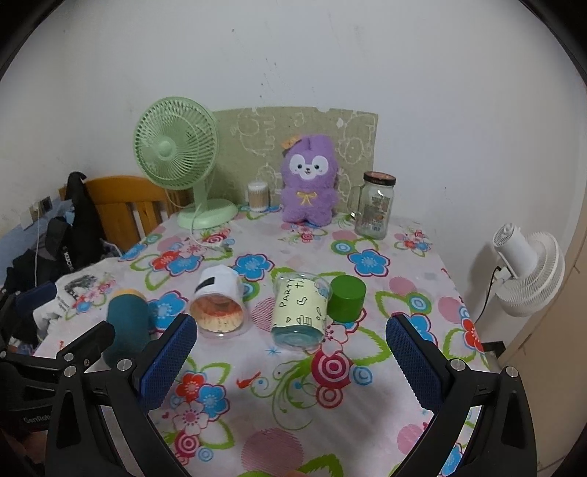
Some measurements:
<question>I need to know: is the flowered tablecloth at (293, 414) over 100 millimetres from the camera? True or false?</question>
<answer>true</answer>
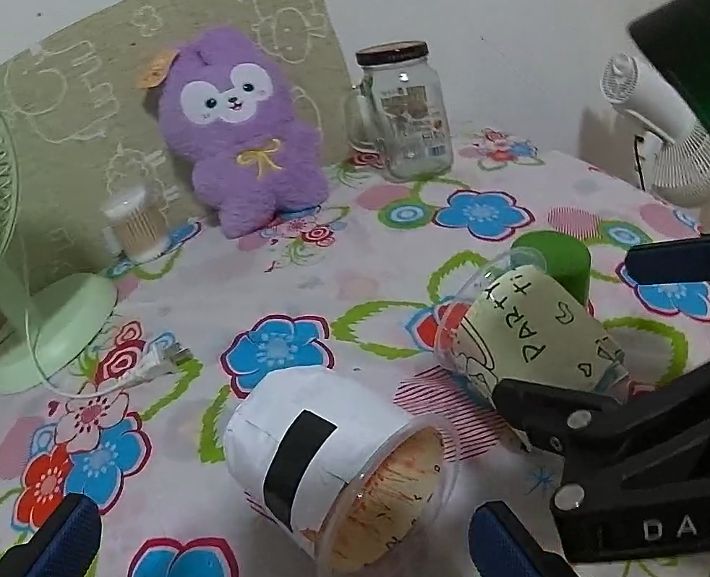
<question>I need to know: is the white cup at (336, 481) over 100 millimetres from the camera? True or false?</question>
<answer>true</answer>
